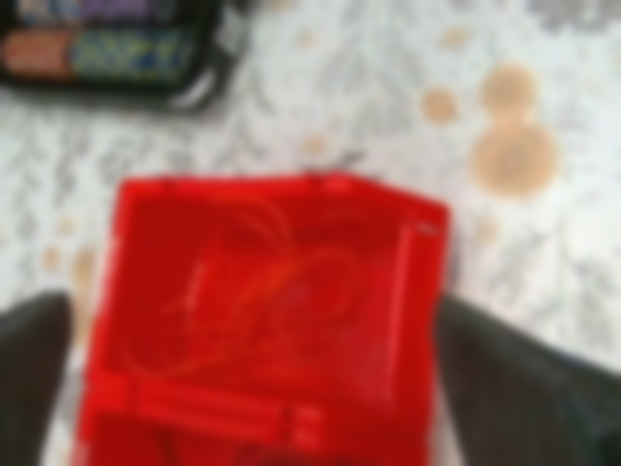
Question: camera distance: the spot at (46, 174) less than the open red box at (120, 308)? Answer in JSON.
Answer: {"answer": false}

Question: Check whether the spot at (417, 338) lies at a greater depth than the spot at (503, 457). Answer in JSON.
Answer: {"answer": true}

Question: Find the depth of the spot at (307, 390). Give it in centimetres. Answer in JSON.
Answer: {"answer_cm": 36.2}

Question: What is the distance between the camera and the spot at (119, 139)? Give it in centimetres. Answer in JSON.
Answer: {"answer_cm": 46.5}

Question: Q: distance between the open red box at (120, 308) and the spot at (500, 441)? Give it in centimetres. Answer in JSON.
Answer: {"answer_cm": 27.0}

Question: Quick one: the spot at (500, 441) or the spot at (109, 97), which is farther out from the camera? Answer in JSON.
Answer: {"answer": "spot at (109, 97)"}

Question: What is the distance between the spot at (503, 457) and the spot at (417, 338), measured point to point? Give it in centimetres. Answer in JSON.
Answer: {"answer_cm": 20.4}

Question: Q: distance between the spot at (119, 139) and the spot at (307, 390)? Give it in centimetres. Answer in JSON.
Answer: {"answer_cm": 24.1}

